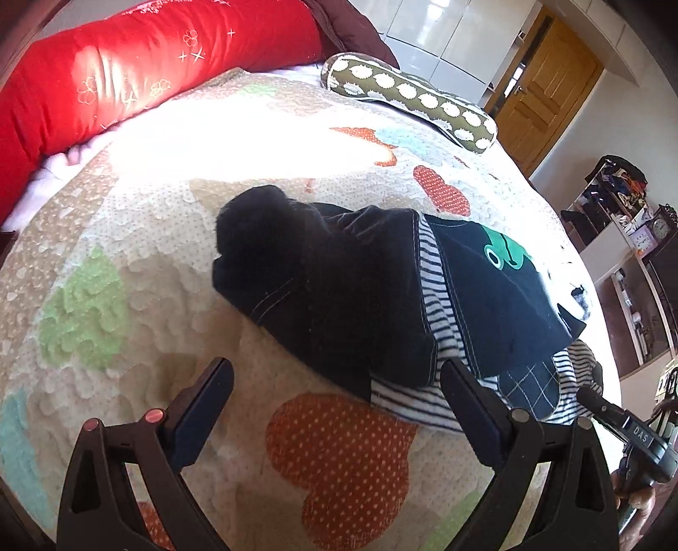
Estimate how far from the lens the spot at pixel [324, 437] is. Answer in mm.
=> 121 millimeters
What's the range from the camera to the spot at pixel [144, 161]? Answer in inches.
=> 7.3 inches
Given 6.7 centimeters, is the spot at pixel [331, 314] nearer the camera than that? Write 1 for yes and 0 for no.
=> 0
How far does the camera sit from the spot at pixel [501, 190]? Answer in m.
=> 0.399 meters
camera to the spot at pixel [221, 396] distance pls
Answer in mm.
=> 94 millimeters
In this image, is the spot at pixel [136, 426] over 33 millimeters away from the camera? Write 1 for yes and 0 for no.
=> 1
